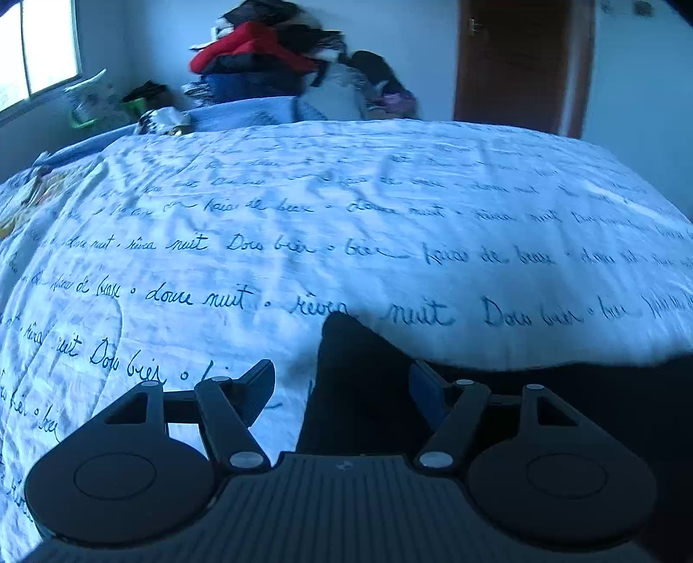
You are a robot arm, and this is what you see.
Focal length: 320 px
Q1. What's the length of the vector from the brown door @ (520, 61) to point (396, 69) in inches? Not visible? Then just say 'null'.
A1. They're about 35.0 inches apart.

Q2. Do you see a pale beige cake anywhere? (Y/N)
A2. N

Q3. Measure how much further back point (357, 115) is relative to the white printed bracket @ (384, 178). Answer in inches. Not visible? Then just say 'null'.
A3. null

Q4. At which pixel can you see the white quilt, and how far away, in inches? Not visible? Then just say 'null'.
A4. (347, 225), 11.0 inches

